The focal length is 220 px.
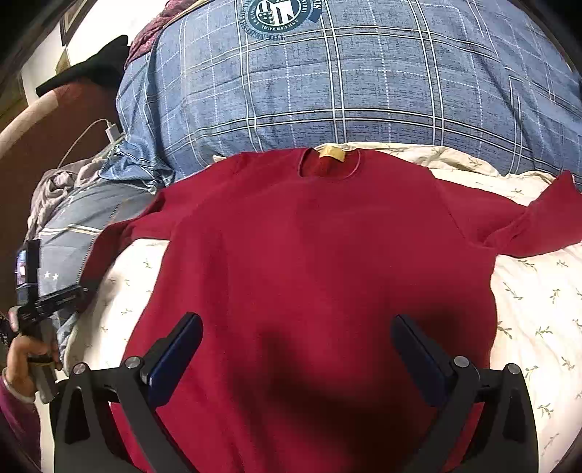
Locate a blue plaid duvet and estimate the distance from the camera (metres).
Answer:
(363, 84), 0.259 metres

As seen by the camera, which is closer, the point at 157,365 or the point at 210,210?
the point at 157,365

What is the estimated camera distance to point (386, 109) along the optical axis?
26.7 centimetres

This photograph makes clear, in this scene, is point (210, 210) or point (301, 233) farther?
point (210, 210)

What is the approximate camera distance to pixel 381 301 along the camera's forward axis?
5.77 inches

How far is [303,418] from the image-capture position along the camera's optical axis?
11.1 cm

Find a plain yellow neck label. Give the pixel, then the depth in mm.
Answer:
(332, 153), 299 mm

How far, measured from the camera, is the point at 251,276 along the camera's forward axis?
198mm

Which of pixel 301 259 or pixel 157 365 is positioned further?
pixel 301 259

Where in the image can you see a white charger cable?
(111,132)

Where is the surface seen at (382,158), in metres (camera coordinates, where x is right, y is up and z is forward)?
(0.125, 0.127, 0.284)

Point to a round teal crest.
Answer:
[278, 13]

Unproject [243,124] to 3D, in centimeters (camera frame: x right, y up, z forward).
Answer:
(-9.0, 21.8, 34.9)

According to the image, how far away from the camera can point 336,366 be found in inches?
5.06

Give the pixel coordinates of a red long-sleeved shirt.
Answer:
(312, 254)

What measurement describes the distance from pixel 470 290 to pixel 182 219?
0.339 metres

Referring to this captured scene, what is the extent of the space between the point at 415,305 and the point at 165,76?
0.622 metres

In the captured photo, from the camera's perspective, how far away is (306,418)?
0.111 meters

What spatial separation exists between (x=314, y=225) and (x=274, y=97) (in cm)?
25.6

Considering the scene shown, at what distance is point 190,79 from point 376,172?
0.418 m

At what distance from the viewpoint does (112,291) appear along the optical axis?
0.820ft

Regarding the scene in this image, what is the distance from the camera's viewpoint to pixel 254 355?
147 millimetres
